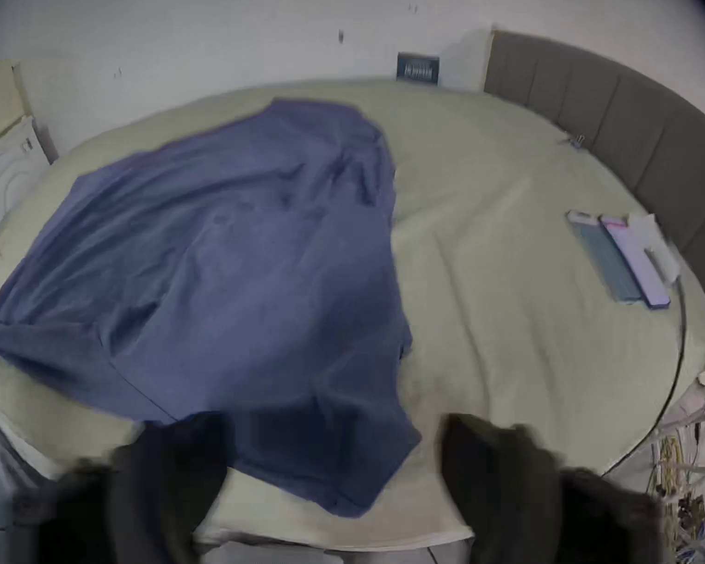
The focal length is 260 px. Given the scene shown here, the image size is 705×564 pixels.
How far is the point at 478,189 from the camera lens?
279 mm

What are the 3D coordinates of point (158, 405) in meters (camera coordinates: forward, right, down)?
(0.158, -0.156, 0.098)

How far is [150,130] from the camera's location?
54.1 centimetres

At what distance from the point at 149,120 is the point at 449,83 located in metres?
1.215

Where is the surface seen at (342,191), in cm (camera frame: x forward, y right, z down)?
(29.7, -1.1, -10.6)

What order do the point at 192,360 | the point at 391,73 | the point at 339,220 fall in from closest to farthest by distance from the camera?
the point at 192,360 < the point at 339,220 < the point at 391,73

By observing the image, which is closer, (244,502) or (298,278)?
(244,502)

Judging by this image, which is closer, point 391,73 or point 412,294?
point 412,294

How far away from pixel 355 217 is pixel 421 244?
8.2 cm

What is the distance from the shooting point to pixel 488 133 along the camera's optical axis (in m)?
0.404

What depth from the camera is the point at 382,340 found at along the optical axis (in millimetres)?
190

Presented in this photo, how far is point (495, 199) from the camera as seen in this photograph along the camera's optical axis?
0.270 m

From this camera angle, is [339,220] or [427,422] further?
[339,220]

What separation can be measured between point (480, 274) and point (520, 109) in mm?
724

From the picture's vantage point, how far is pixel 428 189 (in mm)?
275

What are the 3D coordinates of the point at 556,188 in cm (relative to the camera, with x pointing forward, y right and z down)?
(30.0, 30.3, -14.2)

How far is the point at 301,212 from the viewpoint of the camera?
274 mm

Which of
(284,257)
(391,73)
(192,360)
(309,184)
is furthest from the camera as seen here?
(391,73)

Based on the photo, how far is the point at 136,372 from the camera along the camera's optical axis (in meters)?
0.167

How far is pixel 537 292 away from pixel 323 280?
0.624 feet

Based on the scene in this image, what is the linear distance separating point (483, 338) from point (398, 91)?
71.2 cm

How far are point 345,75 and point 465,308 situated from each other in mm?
1073

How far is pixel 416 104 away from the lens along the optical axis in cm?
50.4
